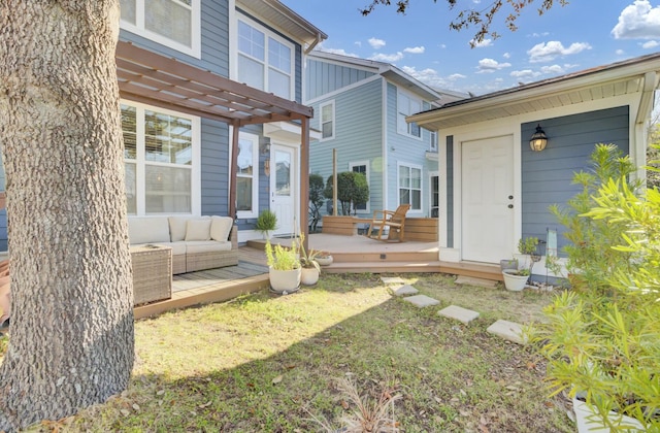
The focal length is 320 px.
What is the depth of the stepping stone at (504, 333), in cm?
310.4
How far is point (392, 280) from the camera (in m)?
5.055
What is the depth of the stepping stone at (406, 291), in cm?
443.8
